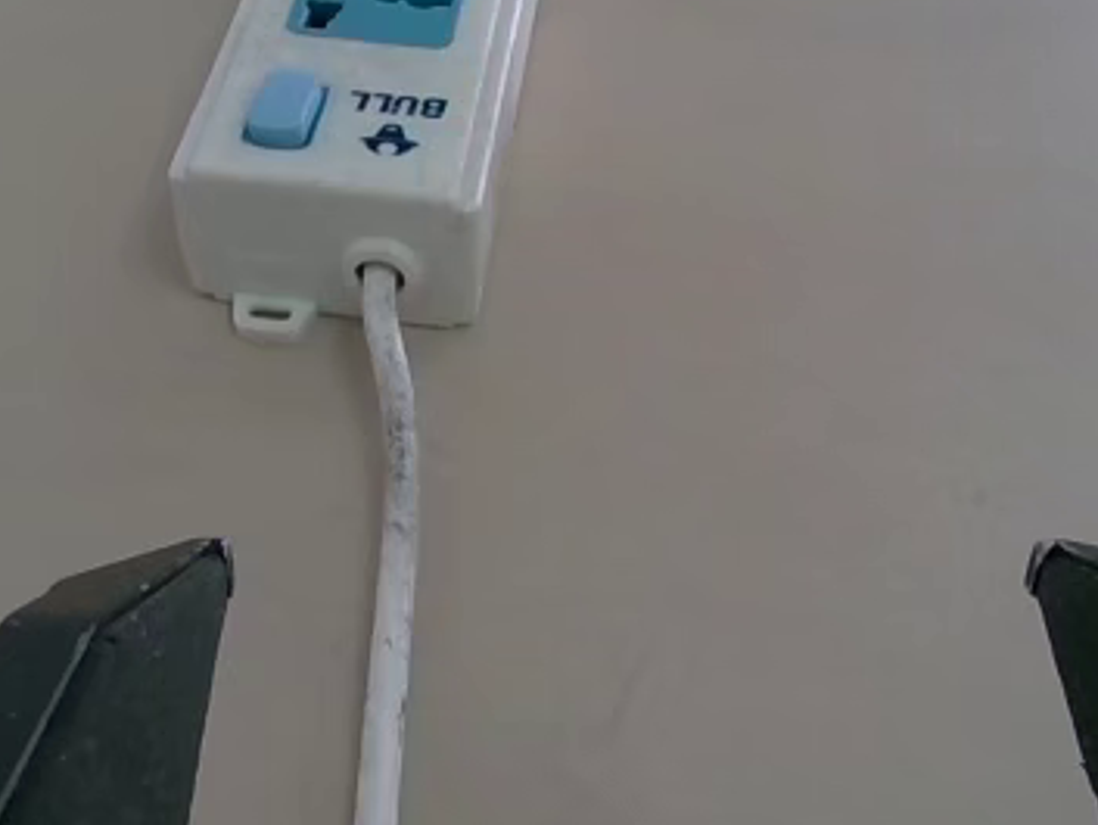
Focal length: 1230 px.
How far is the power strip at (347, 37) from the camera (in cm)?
22.9
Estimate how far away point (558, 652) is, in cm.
19.2
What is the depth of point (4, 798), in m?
0.06
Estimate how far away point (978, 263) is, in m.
0.25
